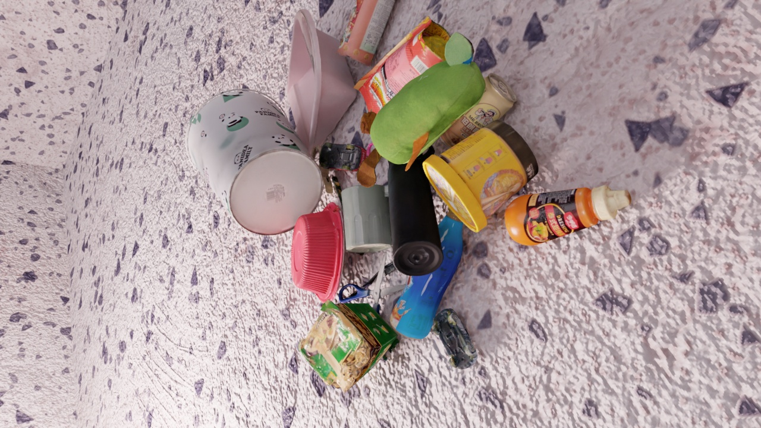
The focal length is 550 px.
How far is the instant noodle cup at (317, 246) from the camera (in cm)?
100.9
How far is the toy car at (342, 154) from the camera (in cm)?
104.4
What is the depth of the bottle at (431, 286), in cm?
82.1
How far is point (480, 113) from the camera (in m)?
0.772
